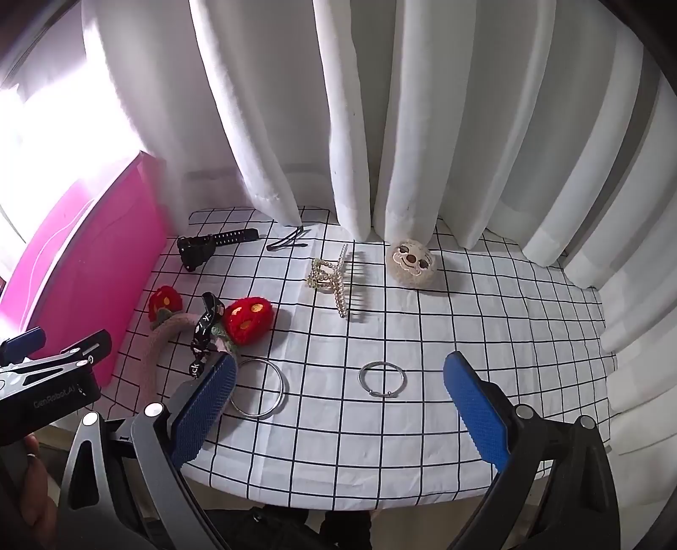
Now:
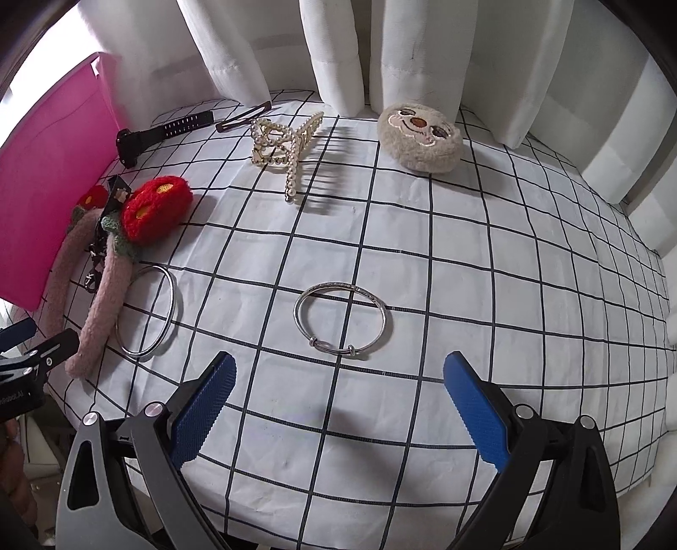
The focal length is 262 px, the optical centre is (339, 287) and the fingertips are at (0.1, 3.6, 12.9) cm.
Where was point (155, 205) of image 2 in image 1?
[255, 320]
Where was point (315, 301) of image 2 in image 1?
[367, 372]
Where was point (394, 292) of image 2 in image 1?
[405, 362]
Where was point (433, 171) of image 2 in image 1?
[420, 287]
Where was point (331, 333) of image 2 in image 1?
[378, 387]
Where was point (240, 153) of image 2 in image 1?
[294, 274]
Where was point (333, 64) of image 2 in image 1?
[354, 210]
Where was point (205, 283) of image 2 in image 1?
[300, 368]
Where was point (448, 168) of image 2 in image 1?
[428, 285]
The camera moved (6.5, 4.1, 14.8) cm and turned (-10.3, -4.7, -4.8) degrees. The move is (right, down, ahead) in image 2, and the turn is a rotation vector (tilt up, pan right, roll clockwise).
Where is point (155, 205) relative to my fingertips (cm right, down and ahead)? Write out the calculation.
In image 1: (255, 320)
Lens distortion: too large to triangulate
Depth ≈ 15.4 cm
Right of the camera ≈ -14.0 cm
Down from the camera ≈ -6.2 cm
From the fingertips = (right, down, depth) - fingertips = (-14.0, -6.2, 15.4) - (0.1, 3.6, 12.9) = (-14.1, -9.8, 2.5) cm
Between the fingers? no
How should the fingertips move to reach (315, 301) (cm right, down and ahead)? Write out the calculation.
In image 1: (367, 372)
Lens distortion: small
Corrected for the turn = (367, 372) rotated by (10.3, 4.7, 4.8) degrees = (382, 326)
Disparity in x = 382 - 315 = 67 px
Pixels from centre = 382 - 339 = 43 px
Depth = (focal length · move right - pixels from centre · move ahead) / disparity = (262 · 6.5 - 43 · 14.8) / 67 = (1703 - 636.4) / 67 = 1066.6 / 67 = 15.9 cm
Right of the camera = (x - centre x) · depth / focal length = (315 - 339) · 15.9 / 262 = -1.5 cm
Down from the camera = (y - centre y) · depth / focal length = (301 - 287) · 15.9 / 262 = 0.8 cm
From the fingertips = (right, down, depth) - fingertips = (-1.5, 0.8, 15.9) - (0.1, 3.6, 12.9) = (-1.6, -2.8, 3.0) cm
Between the fingers? no
